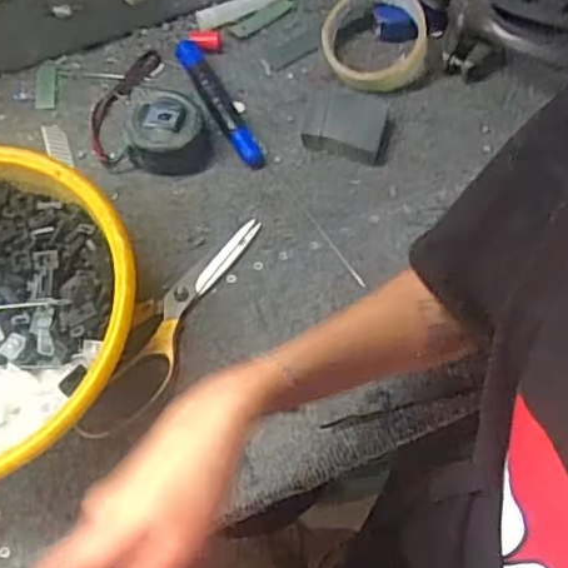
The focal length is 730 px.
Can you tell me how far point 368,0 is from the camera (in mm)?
634

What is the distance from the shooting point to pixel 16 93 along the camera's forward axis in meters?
0.626

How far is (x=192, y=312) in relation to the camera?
0.539 m

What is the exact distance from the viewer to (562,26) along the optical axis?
615 millimetres

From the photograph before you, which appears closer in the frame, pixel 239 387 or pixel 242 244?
pixel 239 387

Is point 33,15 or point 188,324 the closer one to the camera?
point 188,324

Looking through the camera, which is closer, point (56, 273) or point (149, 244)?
point (56, 273)

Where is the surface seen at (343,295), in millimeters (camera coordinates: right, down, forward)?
(45, 9, 551)

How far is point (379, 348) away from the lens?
1.375ft

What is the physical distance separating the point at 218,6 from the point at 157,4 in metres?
0.055

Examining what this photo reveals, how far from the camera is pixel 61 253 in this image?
0.504 meters

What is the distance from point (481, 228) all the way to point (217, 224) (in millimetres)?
251

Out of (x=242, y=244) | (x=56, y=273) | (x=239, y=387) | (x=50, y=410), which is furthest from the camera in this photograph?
(x=242, y=244)

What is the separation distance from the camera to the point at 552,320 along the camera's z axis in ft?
1.056

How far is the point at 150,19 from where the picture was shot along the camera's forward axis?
2.154ft

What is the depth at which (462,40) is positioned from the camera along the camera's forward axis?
0.602 metres

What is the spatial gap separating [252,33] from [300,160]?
0.450ft

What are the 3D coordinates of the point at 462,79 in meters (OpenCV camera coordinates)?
(0.153, -0.175, 0.626)

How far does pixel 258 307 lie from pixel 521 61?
303 mm

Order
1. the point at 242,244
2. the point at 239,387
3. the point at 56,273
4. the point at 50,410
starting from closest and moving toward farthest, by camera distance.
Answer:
1. the point at 239,387
2. the point at 50,410
3. the point at 56,273
4. the point at 242,244

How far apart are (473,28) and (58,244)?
37.2cm

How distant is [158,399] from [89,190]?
0.494 ft

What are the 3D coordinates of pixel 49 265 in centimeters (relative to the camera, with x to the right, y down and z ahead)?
(-16.0, -1.2, 50.1)
